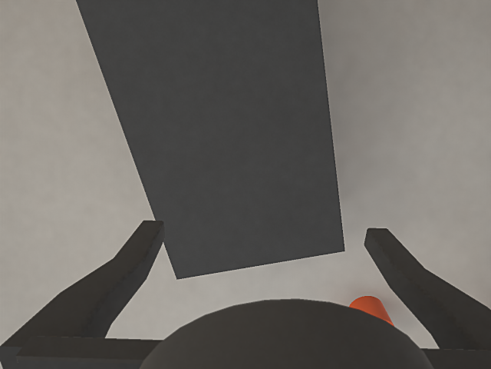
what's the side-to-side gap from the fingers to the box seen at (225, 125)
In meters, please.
left 0.019 meters
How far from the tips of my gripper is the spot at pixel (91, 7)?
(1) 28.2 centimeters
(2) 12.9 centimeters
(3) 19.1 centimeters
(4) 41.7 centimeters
2
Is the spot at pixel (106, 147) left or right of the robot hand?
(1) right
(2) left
2
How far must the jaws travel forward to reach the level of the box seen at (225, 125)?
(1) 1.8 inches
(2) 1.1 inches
1
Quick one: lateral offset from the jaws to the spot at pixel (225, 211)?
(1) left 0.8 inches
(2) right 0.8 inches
1
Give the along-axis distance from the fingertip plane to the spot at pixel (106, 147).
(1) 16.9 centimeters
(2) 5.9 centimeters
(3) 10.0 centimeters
3
